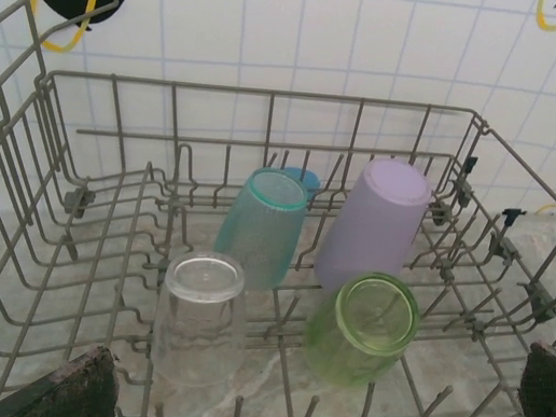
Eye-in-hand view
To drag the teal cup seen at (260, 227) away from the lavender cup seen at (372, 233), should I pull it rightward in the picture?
No.
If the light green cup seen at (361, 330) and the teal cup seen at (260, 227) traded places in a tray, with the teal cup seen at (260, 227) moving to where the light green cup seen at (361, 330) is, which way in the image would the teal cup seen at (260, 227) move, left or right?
Right.
